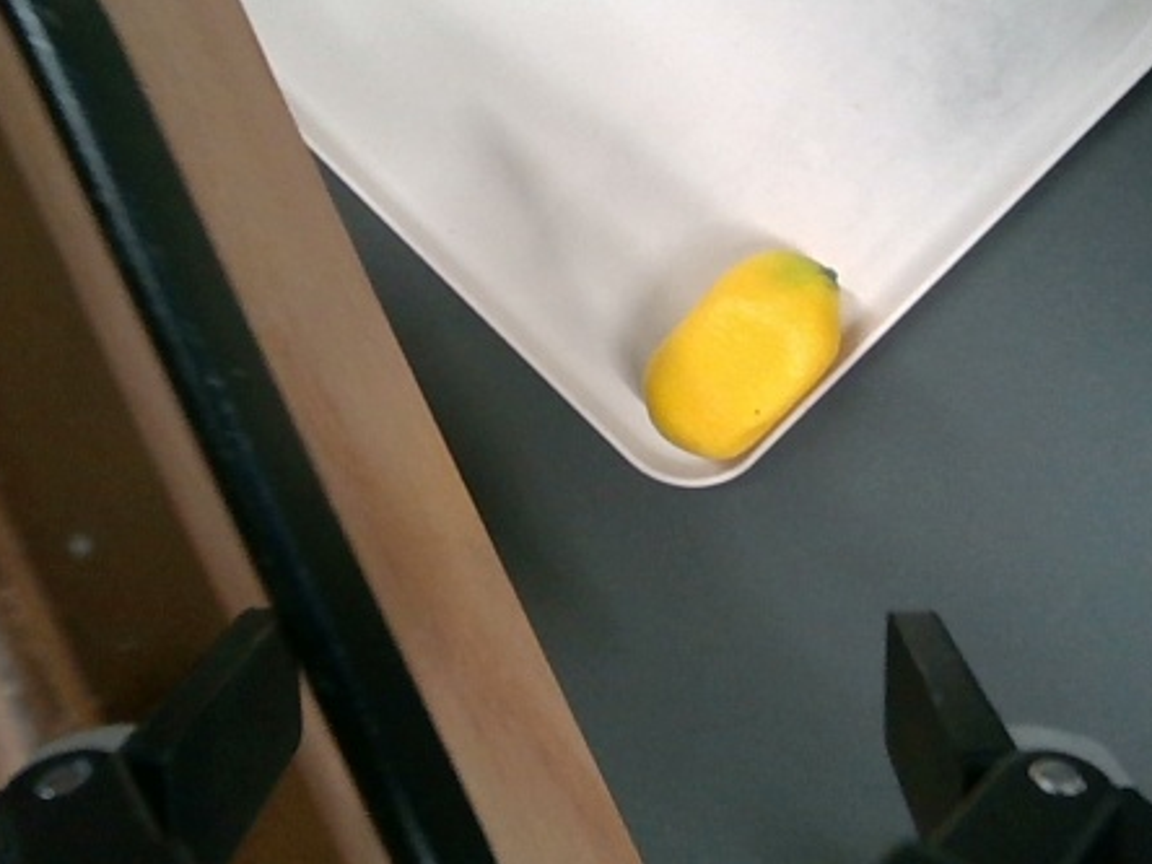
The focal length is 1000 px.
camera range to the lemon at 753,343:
33.3 cm
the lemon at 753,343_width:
4.7 cm
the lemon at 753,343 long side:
8.0 cm
